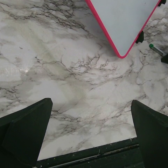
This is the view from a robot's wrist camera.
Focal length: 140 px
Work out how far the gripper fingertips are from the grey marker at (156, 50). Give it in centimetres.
34.8
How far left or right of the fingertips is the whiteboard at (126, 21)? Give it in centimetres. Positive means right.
7.6
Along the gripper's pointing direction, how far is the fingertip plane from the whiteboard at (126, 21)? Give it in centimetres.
22.6
